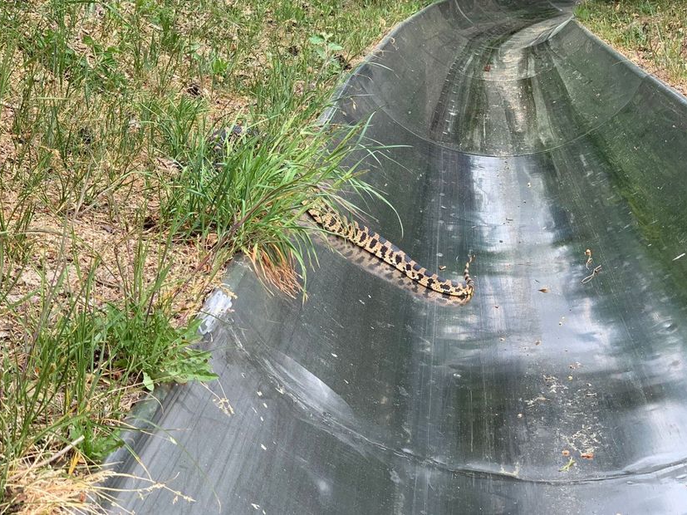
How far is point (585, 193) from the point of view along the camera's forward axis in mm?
8288

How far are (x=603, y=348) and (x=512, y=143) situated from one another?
4713 millimetres

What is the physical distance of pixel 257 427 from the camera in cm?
376

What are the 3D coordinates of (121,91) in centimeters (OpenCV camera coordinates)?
(-158, -118, 580)

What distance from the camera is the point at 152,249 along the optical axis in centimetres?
454

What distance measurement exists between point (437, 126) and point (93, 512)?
8715 millimetres

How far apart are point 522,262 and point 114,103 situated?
3.66 m

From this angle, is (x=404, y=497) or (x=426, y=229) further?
(x=426, y=229)

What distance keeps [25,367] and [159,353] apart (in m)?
0.56

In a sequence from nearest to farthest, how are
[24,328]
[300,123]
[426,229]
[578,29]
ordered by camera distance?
[24,328] < [300,123] < [426,229] < [578,29]

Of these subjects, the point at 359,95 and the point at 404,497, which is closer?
the point at 404,497

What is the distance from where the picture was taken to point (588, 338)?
6.02m

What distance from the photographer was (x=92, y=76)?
245 inches

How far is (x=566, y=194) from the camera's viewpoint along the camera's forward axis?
8.39 metres

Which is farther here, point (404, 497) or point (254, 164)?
point (254, 164)

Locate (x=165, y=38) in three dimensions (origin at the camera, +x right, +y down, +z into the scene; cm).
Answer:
(-164, -202, 750)

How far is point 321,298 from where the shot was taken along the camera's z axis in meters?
5.36

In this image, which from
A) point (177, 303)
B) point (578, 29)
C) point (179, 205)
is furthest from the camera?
point (578, 29)

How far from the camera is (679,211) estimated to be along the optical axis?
706 centimetres

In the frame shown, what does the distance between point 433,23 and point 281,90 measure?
969 centimetres

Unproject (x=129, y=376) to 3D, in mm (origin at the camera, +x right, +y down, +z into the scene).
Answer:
(-881, 490, 3335)

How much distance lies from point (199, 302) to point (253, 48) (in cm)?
548

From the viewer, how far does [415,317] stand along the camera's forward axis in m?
6.11
